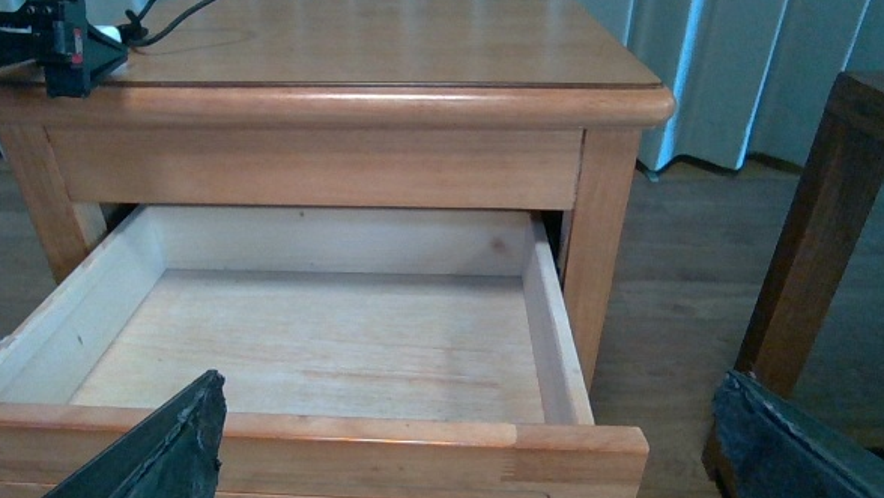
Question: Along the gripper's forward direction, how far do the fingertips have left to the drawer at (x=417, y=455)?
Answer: about 10.8 centimeters

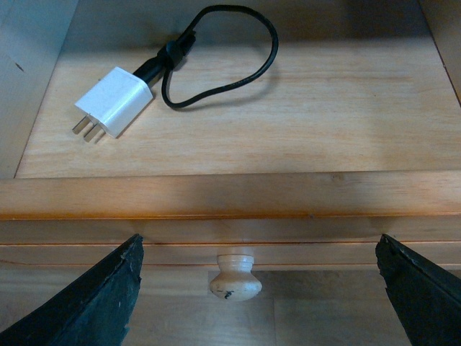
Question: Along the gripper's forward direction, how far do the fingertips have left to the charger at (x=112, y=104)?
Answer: about 12.0 centimeters

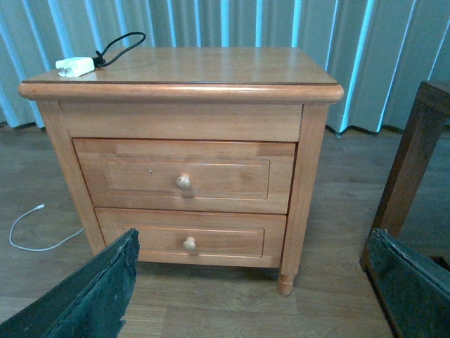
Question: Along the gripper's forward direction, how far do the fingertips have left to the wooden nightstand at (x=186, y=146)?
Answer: about 34.5 centimeters

